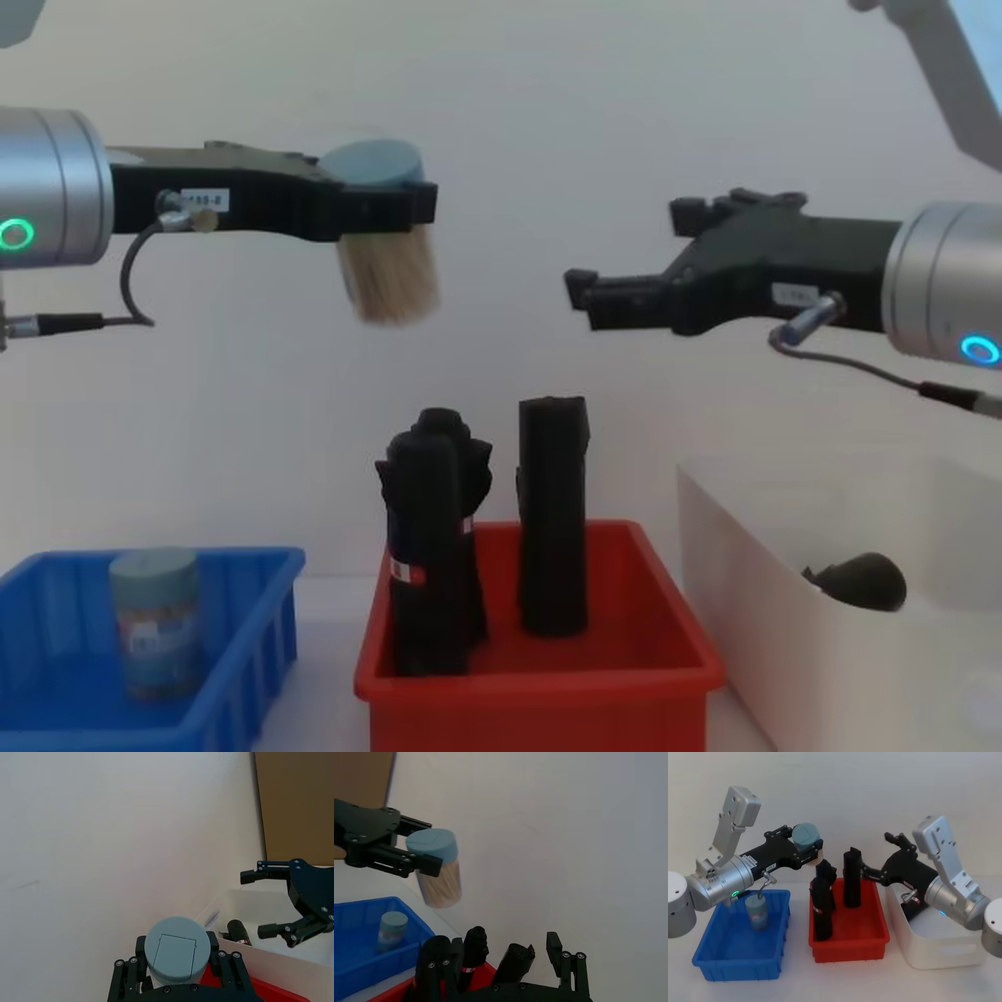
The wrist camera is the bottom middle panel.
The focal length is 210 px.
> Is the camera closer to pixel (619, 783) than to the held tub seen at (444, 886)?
No.
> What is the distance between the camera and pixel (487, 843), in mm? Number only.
512
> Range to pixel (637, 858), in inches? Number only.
13.4
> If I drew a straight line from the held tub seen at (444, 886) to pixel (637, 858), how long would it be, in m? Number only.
0.316
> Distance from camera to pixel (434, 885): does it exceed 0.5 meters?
No.
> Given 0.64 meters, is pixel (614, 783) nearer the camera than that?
Yes.
